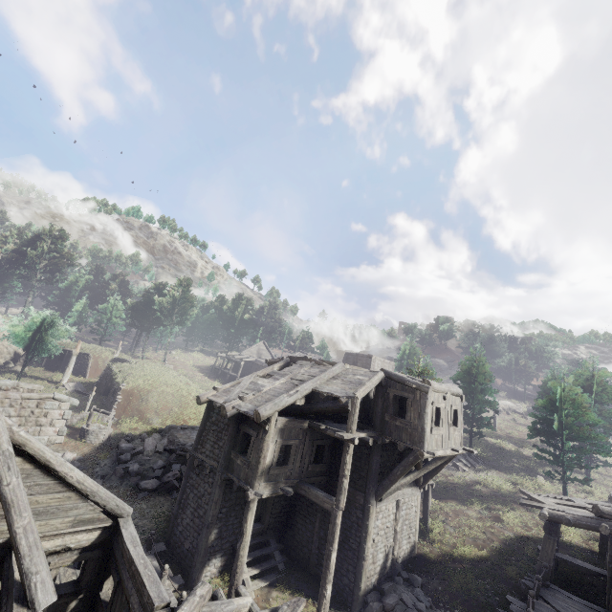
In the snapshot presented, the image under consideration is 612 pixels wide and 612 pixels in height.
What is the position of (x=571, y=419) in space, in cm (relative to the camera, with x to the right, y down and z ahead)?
(2019, 862, 2328)

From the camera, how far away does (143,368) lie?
31016mm

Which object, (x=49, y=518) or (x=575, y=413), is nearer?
(x=49, y=518)

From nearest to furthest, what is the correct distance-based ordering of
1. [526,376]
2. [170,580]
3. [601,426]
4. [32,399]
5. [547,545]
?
[170,580], [547,545], [32,399], [601,426], [526,376]

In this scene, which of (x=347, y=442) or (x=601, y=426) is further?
(x=601, y=426)

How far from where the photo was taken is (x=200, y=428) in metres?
16.1

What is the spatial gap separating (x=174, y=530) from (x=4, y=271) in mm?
54260

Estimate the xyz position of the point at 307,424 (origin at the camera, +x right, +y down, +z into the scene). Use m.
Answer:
(0.07, 5.69, 14.73)

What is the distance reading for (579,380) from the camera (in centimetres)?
3178

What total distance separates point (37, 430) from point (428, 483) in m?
21.6

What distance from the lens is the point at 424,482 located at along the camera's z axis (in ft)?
55.7

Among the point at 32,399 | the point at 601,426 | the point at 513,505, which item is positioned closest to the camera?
the point at 32,399

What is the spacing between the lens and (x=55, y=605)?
9.35 metres

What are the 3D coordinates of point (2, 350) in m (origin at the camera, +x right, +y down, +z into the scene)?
(-35.75, 5.24, 36.03)

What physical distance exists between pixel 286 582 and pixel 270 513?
281cm

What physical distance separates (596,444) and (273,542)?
23370 millimetres

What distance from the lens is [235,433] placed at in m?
14.4

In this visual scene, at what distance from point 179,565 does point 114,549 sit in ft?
18.3

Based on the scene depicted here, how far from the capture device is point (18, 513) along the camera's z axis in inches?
279

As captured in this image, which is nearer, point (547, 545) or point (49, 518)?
point (49, 518)

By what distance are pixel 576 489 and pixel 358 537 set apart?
27.3 m

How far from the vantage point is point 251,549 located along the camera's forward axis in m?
15.0

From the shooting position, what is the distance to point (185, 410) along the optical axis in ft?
93.6
